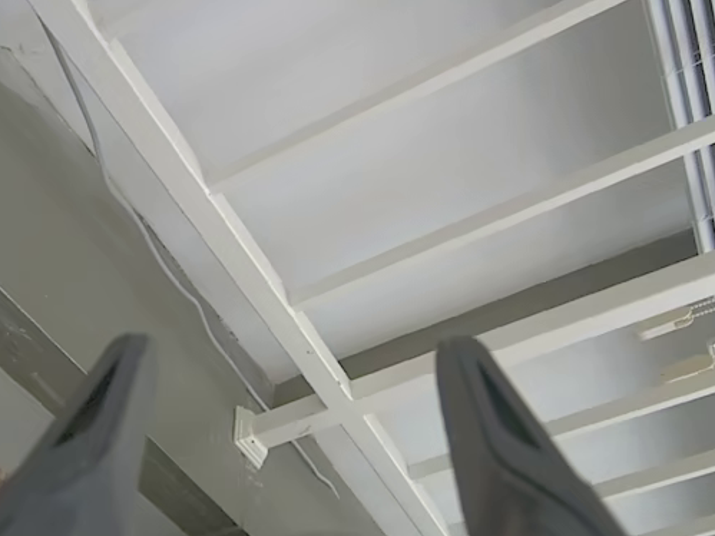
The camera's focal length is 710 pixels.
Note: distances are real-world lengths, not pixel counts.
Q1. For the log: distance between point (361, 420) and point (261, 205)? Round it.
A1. 36 cm.

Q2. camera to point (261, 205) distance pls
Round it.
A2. 107 cm.

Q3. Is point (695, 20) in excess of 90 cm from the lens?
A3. No.

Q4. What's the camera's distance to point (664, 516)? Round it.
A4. 132 cm.

